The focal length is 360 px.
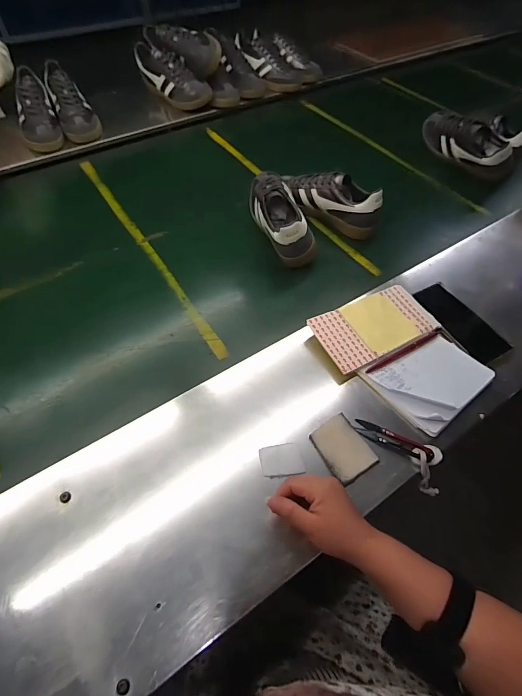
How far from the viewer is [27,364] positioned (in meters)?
0.75

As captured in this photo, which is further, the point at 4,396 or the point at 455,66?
the point at 455,66

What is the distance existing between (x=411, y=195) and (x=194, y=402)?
84.9cm

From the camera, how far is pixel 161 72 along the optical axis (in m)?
0.98

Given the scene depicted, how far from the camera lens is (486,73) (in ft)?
4.10

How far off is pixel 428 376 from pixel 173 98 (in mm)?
1006

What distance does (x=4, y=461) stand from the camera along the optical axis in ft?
2.41

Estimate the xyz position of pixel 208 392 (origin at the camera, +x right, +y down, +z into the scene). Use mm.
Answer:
(-168, 144, 1149)

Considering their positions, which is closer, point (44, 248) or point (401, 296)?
point (401, 296)

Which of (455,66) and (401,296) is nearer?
(401,296)

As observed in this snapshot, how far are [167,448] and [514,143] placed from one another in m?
1.20

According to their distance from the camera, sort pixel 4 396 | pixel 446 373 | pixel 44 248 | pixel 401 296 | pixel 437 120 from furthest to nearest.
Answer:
pixel 44 248 > pixel 437 120 > pixel 4 396 > pixel 401 296 > pixel 446 373

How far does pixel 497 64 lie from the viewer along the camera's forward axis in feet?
4.09

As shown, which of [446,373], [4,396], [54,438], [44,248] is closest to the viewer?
[446,373]

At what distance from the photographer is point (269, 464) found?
45.6cm

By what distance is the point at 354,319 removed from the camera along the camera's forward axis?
22.42 inches

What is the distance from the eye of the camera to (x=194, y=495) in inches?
39.80

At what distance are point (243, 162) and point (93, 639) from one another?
94.5 cm

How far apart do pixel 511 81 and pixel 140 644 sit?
178.8cm

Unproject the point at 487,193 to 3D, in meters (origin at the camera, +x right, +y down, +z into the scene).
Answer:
(0.565, -0.384, 0.894)

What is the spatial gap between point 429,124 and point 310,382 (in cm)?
76.8

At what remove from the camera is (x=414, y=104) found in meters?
1.21

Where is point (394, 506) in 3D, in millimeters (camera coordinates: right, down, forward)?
(391, 465, 1046)
